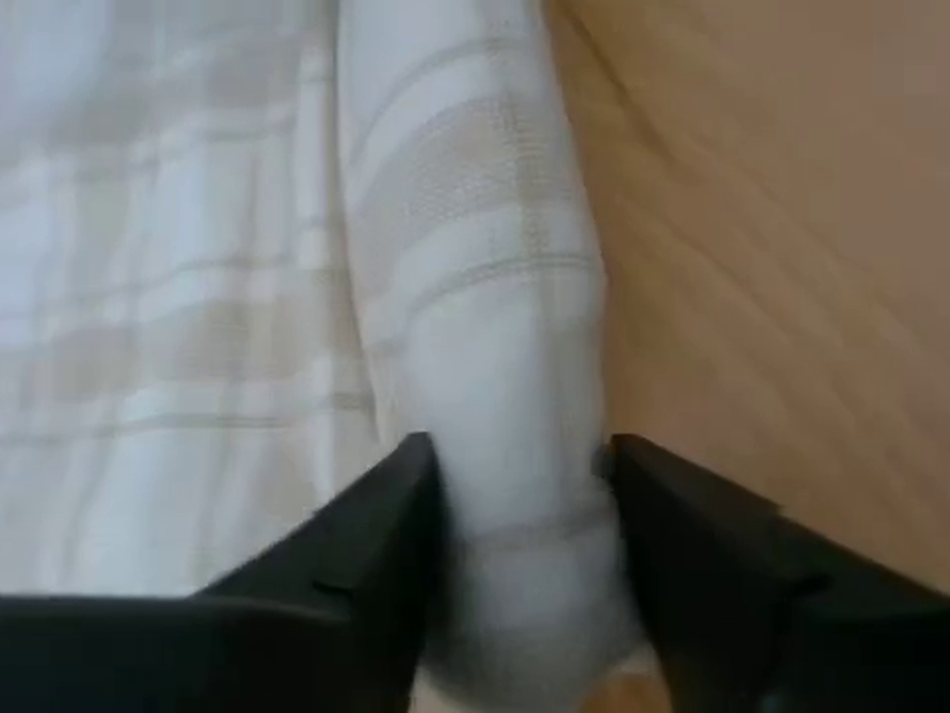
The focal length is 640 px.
- Is the pointing axis of your fingers within 2 in of the cloth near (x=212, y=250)?
= No
- Is the cloth beyond where the jaws end up after a 2 in advance along their pointing direction?
= Yes
